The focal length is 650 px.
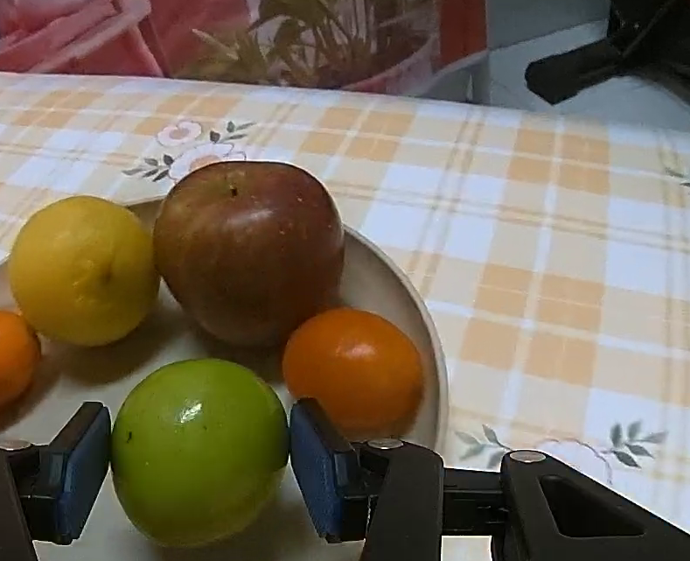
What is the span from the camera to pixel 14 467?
0.291 ft

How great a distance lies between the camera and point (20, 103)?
0.41 m

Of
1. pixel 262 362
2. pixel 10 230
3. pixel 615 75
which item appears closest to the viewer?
pixel 262 362

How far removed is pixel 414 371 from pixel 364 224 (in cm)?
10.4

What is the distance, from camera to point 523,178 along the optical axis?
0.961ft

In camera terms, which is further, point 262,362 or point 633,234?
point 633,234

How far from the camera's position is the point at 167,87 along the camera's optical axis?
40.1 cm

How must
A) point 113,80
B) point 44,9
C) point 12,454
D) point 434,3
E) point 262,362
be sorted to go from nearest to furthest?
point 12,454, point 262,362, point 113,80, point 44,9, point 434,3

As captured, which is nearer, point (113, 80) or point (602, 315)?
point (602, 315)

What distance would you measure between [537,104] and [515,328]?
107.0 centimetres

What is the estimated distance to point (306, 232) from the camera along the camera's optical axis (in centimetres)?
20.2

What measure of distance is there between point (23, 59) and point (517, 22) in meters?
1.06

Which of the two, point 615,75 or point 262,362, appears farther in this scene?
point 615,75

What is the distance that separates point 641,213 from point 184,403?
0.731 feet

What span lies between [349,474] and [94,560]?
0.12 metres

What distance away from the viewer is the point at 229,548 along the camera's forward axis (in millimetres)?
180

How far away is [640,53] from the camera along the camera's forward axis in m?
1.19

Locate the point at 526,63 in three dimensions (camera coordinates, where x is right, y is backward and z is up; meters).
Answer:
(0.398, -1.288, 0.443)

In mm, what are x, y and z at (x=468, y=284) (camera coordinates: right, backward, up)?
(48, -251, -2)

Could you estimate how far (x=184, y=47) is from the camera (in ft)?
2.25

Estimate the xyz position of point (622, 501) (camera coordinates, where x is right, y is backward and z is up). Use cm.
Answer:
(4.0, -8.1, -3.0)

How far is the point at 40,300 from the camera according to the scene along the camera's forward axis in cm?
20.8
